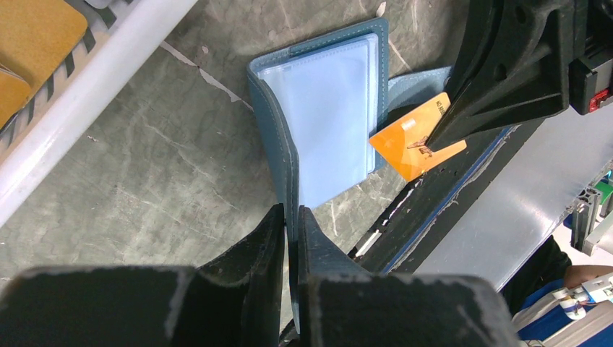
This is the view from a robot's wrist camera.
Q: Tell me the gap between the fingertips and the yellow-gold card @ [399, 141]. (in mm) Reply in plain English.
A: The yellow-gold card @ [399, 141] is located 100 mm from the end effector's fingertips.
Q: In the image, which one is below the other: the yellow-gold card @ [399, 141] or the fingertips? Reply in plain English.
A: The fingertips appear below the yellow-gold card @ [399, 141] in the image.
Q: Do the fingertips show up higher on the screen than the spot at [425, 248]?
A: Yes.
